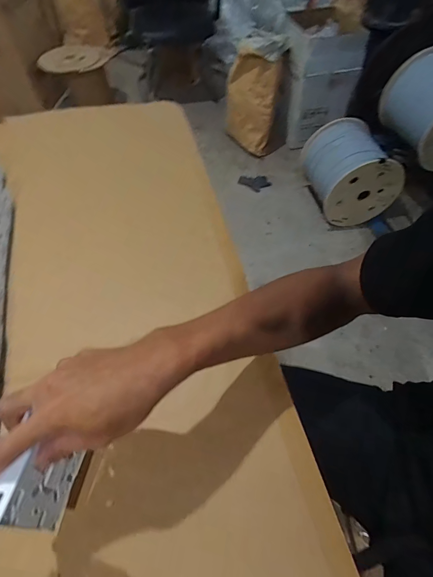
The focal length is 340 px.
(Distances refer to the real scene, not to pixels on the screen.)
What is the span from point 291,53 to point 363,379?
5.212 feet

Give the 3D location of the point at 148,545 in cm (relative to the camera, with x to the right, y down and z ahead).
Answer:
(-6.6, 24.9, 32.7)

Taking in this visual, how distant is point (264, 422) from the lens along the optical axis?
0.385 m

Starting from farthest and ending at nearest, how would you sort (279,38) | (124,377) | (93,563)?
(279,38), (93,563), (124,377)

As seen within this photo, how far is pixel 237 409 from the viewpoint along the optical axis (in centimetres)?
39.0

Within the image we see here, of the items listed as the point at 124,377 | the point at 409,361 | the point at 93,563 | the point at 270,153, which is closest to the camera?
the point at 124,377

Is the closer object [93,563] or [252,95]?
[93,563]

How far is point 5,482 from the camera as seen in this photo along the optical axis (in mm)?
256

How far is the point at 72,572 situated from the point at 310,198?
1.669m

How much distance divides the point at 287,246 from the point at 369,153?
505 mm

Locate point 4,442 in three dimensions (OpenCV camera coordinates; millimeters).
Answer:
(-156, 113, 248)

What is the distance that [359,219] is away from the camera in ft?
5.138

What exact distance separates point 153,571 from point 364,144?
154.3 centimetres

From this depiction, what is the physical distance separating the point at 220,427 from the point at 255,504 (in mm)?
81

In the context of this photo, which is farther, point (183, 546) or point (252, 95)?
point (252, 95)

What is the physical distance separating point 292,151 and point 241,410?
183.5 cm

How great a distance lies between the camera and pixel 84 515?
1.112 feet

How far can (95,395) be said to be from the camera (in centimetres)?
25.4

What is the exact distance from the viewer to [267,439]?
0.376m

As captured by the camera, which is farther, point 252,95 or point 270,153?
point 270,153

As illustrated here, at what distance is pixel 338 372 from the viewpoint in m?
1.186

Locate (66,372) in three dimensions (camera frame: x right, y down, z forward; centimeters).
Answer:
(-11.9, 6.7, 26.7)

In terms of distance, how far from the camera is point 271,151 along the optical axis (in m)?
1.889
